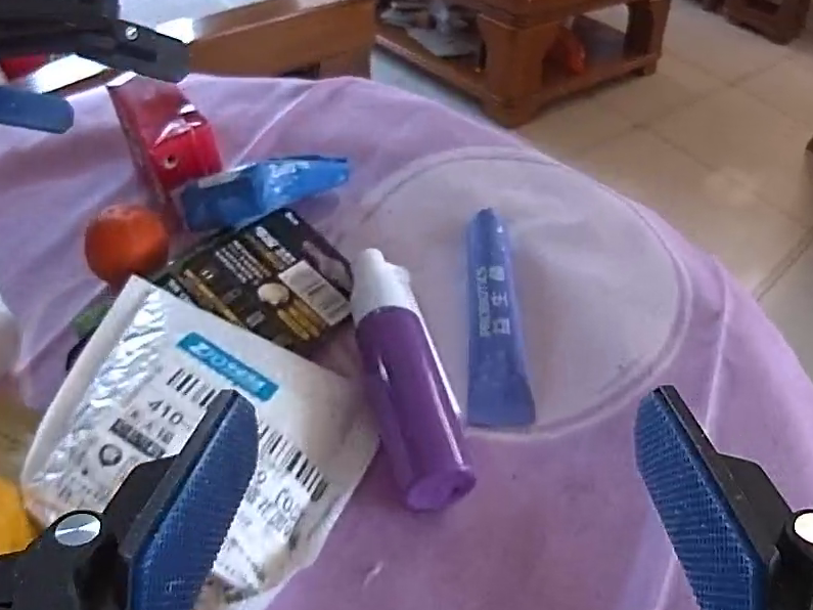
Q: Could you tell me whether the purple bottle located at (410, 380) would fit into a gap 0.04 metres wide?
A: Yes.
